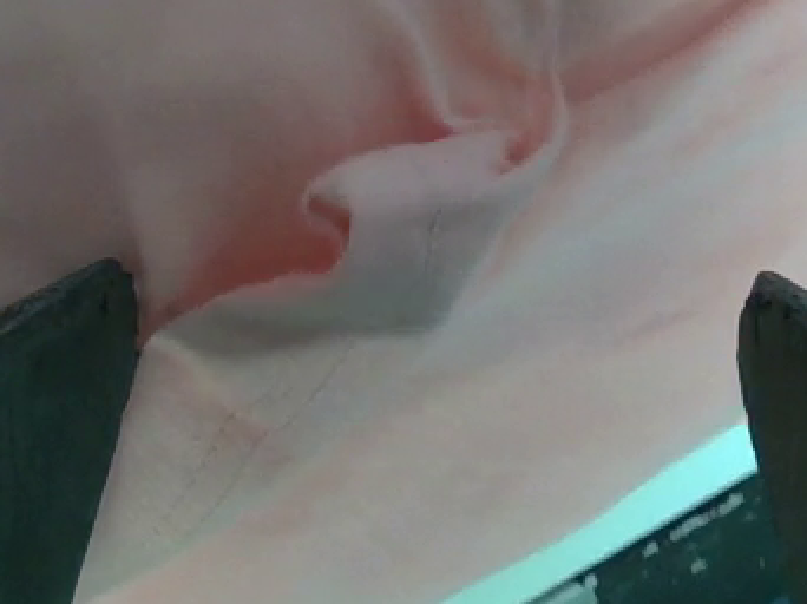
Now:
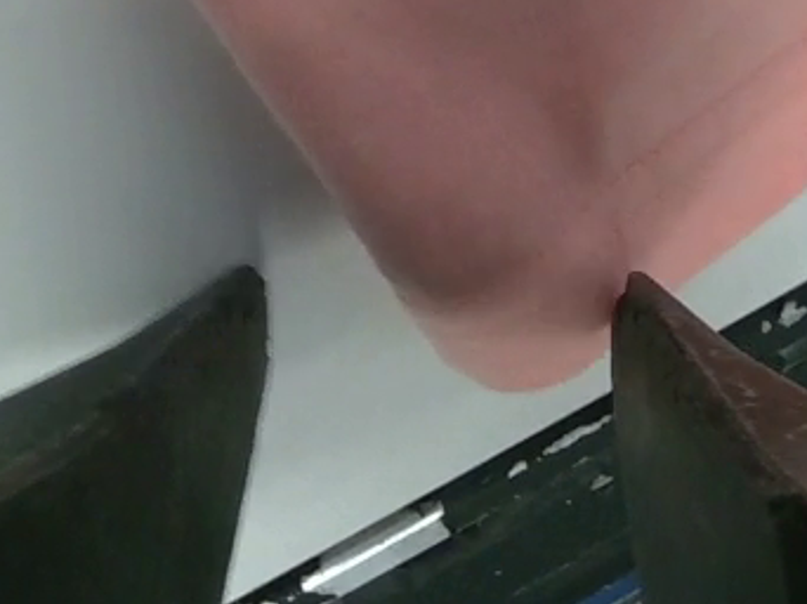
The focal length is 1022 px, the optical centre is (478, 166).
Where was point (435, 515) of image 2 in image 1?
[590, 585]
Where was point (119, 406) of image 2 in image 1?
on the gripper
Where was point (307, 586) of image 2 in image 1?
out of view
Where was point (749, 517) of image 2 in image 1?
on the gripper
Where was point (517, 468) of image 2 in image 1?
[649, 550]
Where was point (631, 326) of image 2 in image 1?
on the gripper
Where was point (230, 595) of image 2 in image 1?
out of view
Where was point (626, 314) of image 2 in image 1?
on the gripper
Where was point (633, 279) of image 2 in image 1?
on the gripper
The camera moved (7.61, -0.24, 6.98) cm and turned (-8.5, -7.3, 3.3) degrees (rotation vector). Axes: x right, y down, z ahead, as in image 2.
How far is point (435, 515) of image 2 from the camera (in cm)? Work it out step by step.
Same point in image 1: (590, 585)
Lens distortion: small
Without the rotation = (590, 585) rotated by (8.5, 7.3, -3.3) degrees = (735, 414)
Shift in x = 735 − 435 = 300 px
Pixels from centre = 735 − 478 = 257 px
Depth = (focal length × move right − pixels from centre × move ahead) ÷ shift = (1022 × 7.61 − 257 × 6.98) ÷ 300 = (7777.42 − 1793.86) ÷ 300 = 5983.56 ÷ 300 = 19.9 cm
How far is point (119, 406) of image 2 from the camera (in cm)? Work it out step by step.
Same point in image 1: it moves with the camera, so can't triangulate
Depth by eye ≈ 9.1 cm
